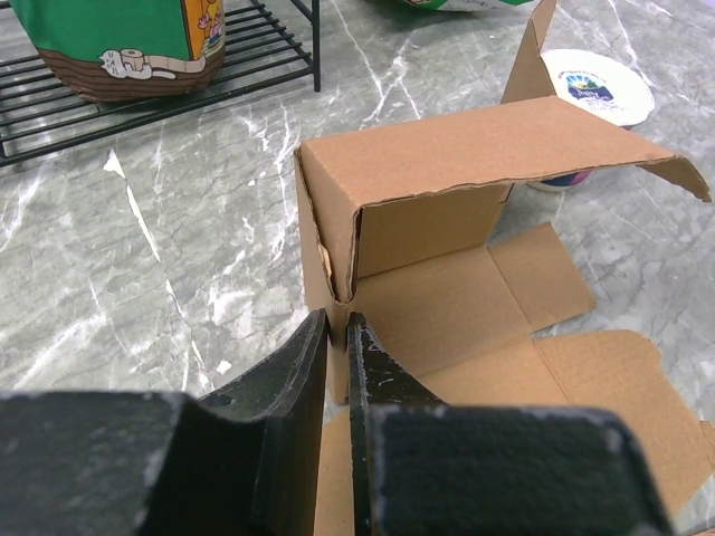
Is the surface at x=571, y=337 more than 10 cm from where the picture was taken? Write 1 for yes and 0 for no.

1

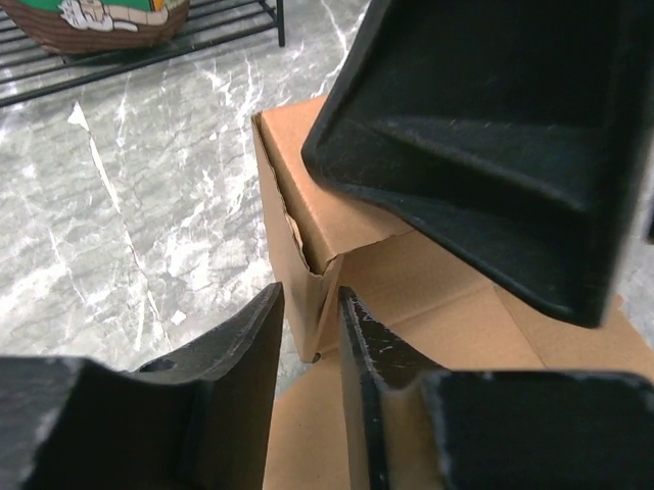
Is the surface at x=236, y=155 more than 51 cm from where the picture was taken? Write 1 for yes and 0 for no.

0

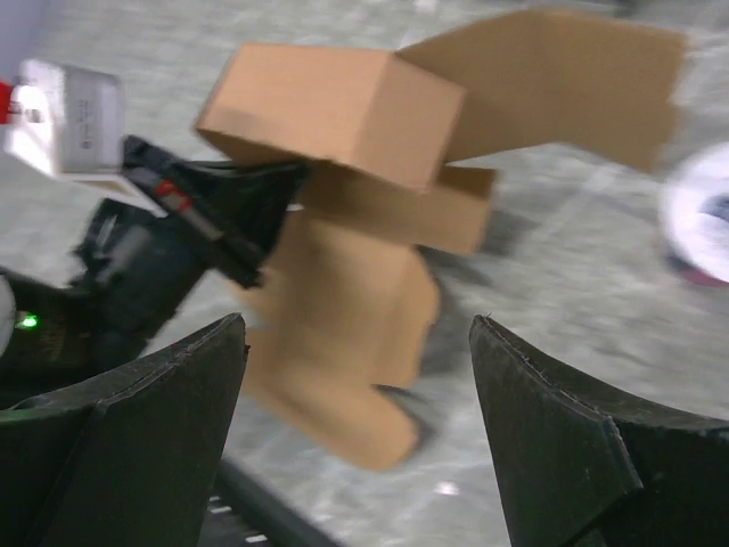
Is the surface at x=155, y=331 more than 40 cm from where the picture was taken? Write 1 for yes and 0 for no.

0

